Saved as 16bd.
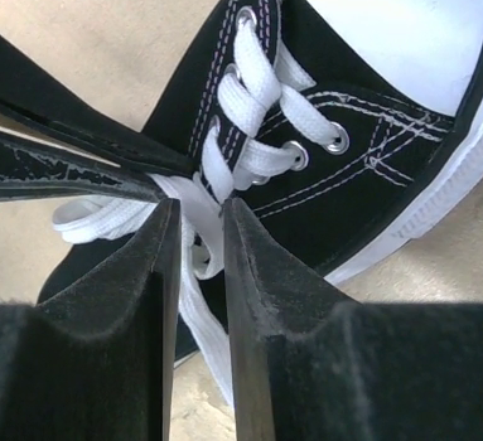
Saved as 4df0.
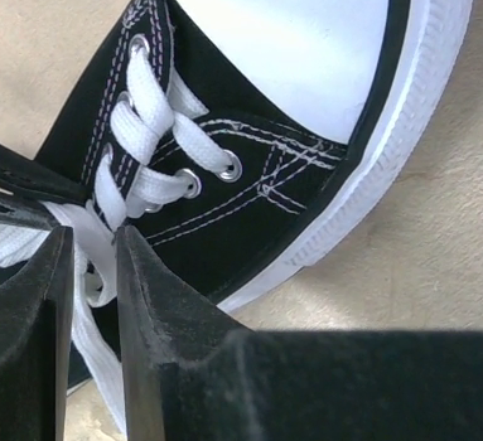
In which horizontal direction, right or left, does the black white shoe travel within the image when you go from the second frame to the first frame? Right
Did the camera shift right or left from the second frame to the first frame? Left
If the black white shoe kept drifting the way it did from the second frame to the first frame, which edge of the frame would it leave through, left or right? Right
